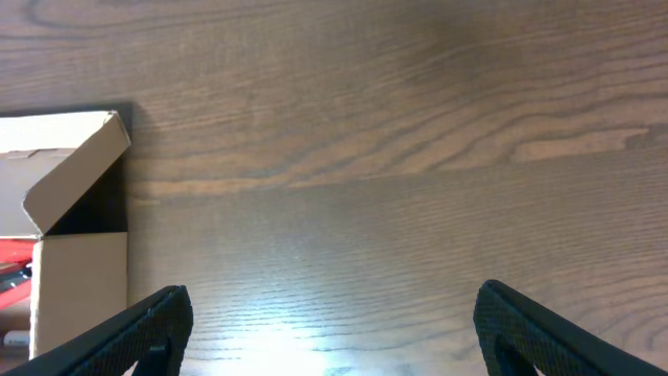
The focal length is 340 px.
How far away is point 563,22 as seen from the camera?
0.326 meters

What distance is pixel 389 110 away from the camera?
34.1 centimetres

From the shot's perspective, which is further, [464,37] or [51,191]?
[464,37]

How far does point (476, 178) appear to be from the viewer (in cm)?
32.6

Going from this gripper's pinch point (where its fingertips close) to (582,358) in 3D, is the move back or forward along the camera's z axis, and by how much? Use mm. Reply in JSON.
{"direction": "back", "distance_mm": 38}

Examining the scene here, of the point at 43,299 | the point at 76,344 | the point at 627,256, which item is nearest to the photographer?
the point at 76,344

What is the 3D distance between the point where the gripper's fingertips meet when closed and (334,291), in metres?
0.250

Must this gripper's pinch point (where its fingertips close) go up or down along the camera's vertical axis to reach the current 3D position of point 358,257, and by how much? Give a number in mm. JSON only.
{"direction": "down", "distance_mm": 35}

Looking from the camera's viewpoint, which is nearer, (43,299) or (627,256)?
(43,299)

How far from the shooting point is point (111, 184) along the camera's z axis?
374mm

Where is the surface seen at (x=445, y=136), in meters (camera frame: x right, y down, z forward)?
(0.112, -0.049, 0.332)

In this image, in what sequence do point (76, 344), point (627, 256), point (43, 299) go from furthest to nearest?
point (627, 256) → point (43, 299) → point (76, 344)

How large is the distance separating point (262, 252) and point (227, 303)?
0.065 meters

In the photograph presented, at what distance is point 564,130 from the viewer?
318mm

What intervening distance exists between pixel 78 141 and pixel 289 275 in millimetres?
282

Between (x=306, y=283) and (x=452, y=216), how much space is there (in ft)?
0.517

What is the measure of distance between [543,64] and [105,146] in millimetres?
437

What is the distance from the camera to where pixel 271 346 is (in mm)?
339

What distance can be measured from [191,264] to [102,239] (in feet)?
0.290

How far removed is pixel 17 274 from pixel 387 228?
1.312 feet

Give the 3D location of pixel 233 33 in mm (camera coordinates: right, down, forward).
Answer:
(-107, -166, 368)

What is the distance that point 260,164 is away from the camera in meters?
0.354

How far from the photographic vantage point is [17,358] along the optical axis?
1.202 feet

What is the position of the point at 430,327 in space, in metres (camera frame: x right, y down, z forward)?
(0.095, 0.134, 0.321)

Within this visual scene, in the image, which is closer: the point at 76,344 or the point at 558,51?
the point at 76,344

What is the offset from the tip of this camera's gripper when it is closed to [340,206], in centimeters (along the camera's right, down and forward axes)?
(1.0, -1.5, 24.5)

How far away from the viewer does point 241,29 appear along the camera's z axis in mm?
367
